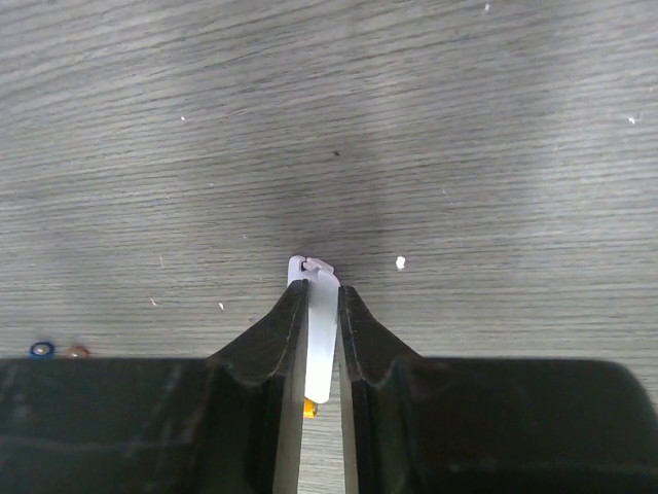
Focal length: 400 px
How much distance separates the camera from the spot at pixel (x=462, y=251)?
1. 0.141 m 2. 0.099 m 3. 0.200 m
1

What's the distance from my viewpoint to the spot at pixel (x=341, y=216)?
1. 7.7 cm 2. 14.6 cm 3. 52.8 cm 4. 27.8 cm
2

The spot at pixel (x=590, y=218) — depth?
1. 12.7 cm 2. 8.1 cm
1

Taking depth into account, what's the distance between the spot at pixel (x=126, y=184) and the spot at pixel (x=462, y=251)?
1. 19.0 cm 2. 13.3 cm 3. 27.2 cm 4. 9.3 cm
2

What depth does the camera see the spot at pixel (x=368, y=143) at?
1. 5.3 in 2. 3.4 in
1

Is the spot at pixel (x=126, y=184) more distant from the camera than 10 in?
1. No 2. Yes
1

